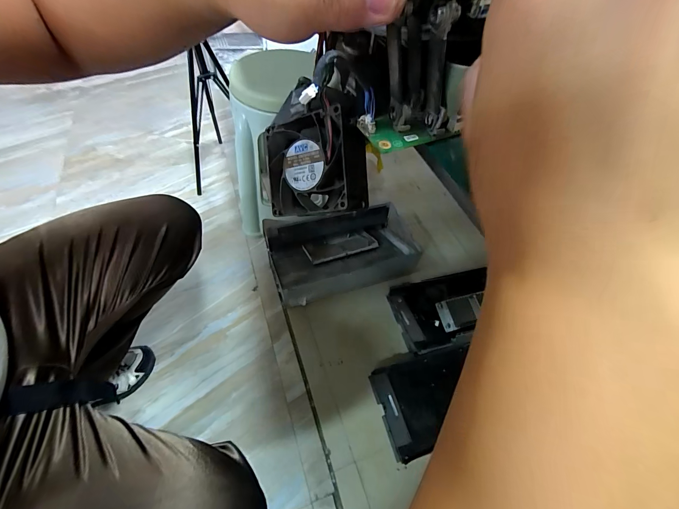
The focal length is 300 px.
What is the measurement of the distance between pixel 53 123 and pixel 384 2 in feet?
5.826

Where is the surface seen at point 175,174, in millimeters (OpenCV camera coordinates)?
(-652, -315, 1195)

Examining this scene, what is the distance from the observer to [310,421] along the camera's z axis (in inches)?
28.65

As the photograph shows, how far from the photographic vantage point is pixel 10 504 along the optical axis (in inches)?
10.97

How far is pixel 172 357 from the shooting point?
31.10 inches

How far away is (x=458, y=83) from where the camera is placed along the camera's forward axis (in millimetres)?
162

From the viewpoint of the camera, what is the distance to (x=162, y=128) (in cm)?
136.3

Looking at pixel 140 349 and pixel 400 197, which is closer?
pixel 140 349

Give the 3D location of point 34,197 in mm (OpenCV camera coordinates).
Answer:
(-1102, -206, 1085)

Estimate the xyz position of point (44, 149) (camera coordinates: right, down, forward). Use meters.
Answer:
(-1.181, -0.418, 1.202)

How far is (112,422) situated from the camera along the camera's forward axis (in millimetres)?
390

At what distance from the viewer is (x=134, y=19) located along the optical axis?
20.7 centimetres

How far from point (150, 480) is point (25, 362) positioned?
238mm

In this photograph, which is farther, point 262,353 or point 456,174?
point 262,353

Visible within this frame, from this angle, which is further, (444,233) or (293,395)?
(444,233)

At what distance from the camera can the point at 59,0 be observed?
222 millimetres

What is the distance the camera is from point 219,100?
1473 mm

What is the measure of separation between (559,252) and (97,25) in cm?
32.4

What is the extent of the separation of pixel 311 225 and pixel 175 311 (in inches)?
18.29

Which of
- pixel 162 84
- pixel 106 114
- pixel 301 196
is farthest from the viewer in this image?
pixel 162 84

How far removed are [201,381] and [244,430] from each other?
166mm

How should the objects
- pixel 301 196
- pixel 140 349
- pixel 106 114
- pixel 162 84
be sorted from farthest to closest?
pixel 162 84
pixel 106 114
pixel 140 349
pixel 301 196

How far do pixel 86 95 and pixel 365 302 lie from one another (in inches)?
64.26
